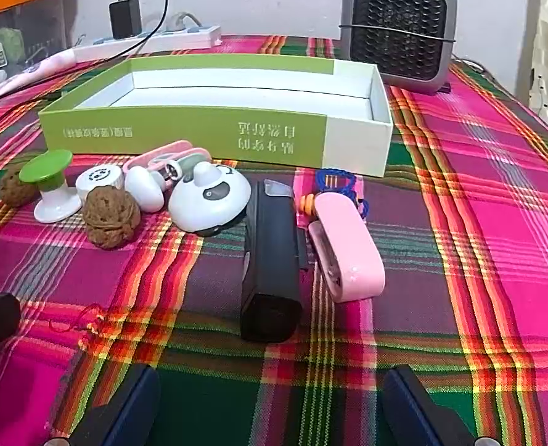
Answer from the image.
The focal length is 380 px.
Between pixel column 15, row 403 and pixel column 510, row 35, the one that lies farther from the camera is pixel column 510, row 35.
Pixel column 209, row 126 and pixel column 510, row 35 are 69.2 cm apart.
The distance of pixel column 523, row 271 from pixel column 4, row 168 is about 35.8 cm.
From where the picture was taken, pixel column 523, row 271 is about 16.2 cm away.
